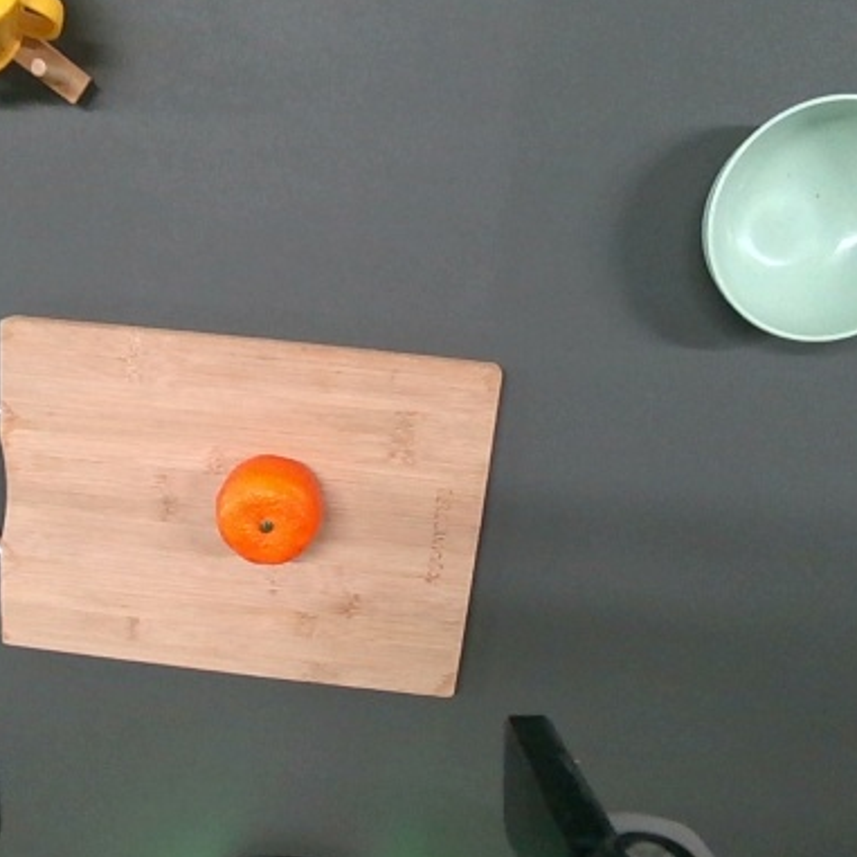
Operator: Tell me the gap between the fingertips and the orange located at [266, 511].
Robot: The fingertips are 37.4 centimeters from the orange located at [266, 511].
